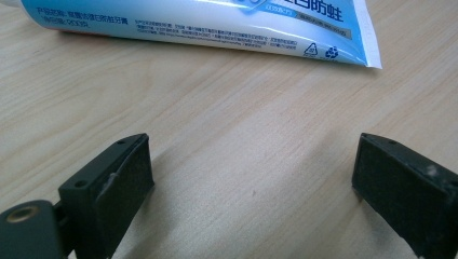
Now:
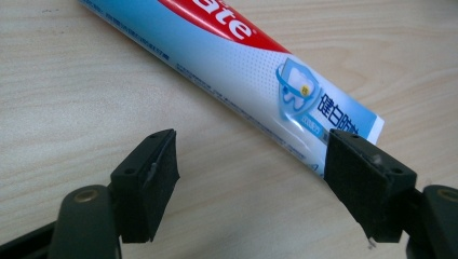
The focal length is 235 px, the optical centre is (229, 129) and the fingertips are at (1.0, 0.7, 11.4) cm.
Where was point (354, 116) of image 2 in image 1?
out of view
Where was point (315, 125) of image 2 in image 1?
[284, 9]
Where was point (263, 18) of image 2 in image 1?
out of view
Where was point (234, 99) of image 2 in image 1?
[196, 23]
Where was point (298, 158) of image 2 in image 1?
[292, 50]
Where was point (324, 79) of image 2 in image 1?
out of view
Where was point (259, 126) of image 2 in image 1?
[233, 37]
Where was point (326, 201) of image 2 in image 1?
[359, 85]
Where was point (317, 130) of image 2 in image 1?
[288, 12]
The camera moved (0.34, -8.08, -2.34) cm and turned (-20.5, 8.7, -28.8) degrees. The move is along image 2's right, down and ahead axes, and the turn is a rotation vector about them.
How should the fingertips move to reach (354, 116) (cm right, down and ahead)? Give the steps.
Same point in image 1: out of view, so can't triangulate
Depth by eye ≈ 12.7 cm
Right of the camera = (x - centre x) * depth / focal length = (354 - 229) * 12.7 / 235 = 6.8 cm
Down from the camera = (y - centre y) * depth / focal length = (116 - 129) * 12.7 / 235 = -0.7 cm
From the fingertips = (right, down, depth) - fingertips = (6.8, -0.7, 12.7) - (1.0, 0.7, 11.4) = (5.8, -1.4, 1.3) cm
Would the fingertips close on that exact spot? no
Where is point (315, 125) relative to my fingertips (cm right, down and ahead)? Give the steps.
Same point in image 1: (284, 9)
Lens distortion: small
Without the rotation = (284, 9) rotated by (20.5, -8.7, 28.8) degrees = (343, -65)
Parallax in y = -65 - 125 = -190 px
Pixels from centre = -65 - 129 = -194 px
Depth = (focal length * move down - pixels from centre * move ahead) / parallax = (235 * (-8.08) - (-194) * (-2.34)) / (-190) = (-1898.8 - 453.96) / (-190) = -2352.76 / (-190) = 12.4 cm
Right of the camera = (x - centre x) * depth / focal length = (315 - 229) * 12.4 / 235 = 4.5 cm
Down from the camera = (y - centre y) * depth / focal length = (125 - 129) * 12.4 / 235 = -0.2 cm
From the fingertips = (right, down, depth) - fingertips = (4.5, -0.2, 12.4) - (1.0, 0.7, 11.4) = (3.5, -0.9, 1.0) cm
Would the fingertips close on that exact spot? maybe
